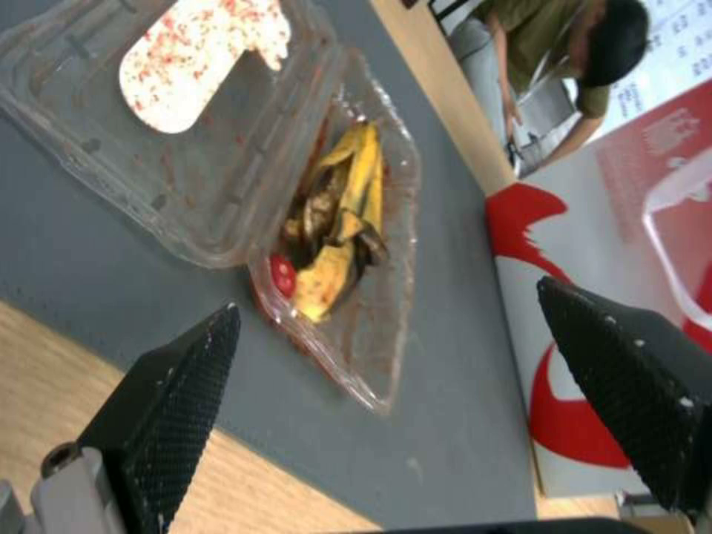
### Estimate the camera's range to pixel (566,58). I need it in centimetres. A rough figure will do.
about 144 centimetres

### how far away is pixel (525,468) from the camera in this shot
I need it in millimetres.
about 372 millimetres

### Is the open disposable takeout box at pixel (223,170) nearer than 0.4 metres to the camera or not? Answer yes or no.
yes

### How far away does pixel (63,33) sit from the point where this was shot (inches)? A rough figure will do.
about 6 inches

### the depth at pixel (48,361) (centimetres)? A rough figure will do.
about 12 centimetres

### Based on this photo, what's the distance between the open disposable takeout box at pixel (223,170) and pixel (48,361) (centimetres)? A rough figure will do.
about 10 centimetres

